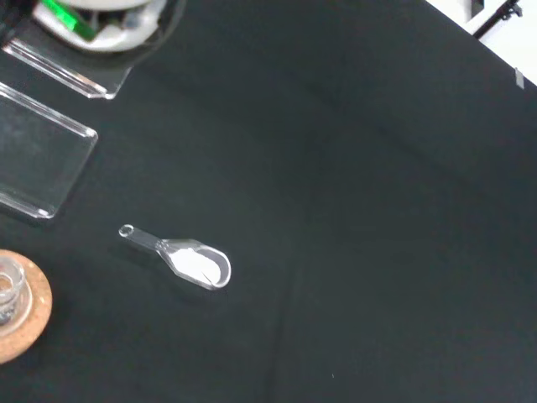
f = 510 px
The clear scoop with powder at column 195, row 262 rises 2.2cm from the table.
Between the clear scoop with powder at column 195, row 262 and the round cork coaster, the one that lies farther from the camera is the clear scoop with powder.
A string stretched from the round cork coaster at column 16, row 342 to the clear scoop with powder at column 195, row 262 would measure 16.1cm.
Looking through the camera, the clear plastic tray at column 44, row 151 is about 44.7cm away.
